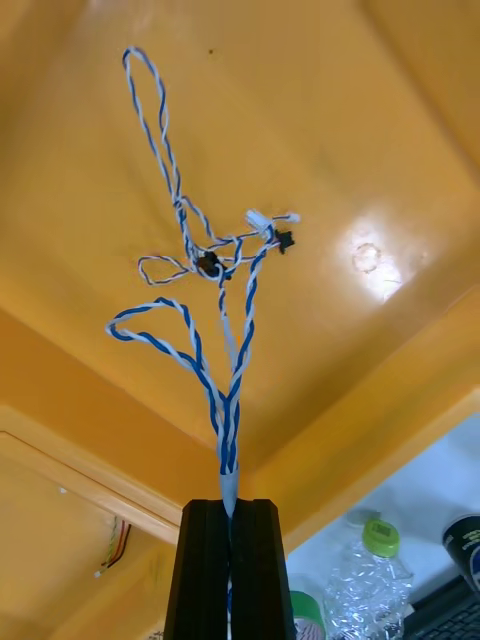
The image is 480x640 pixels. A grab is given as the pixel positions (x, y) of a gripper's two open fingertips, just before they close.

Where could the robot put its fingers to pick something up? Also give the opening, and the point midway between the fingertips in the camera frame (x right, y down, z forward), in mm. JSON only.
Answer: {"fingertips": [[165, 348], [228, 340]], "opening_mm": 42, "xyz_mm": [-23, 17, 265]}

